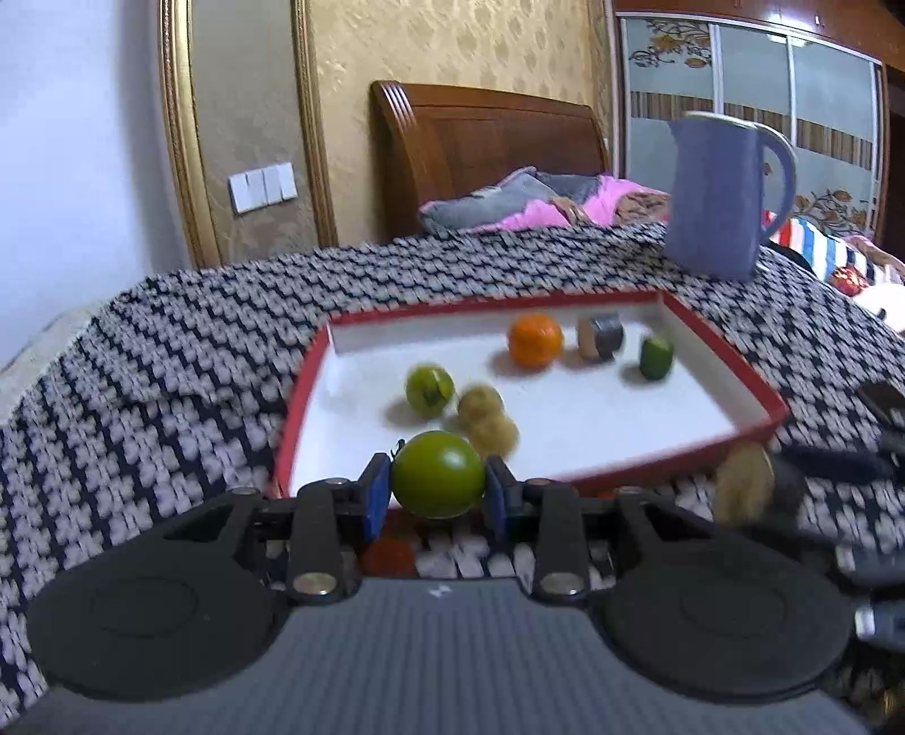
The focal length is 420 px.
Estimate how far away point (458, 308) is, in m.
0.351
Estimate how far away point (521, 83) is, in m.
1.634
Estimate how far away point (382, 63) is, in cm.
106.2
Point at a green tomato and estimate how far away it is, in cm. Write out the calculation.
Pixel: (437, 474)
Edges: (438, 430), (438, 519)
Apparent span = 519 - 430 = 89 px
Actual span: about 2.9 cm
Depth = focal length * actual span / apparent span = 420 * 2.9 / 89 = 13.7 cm
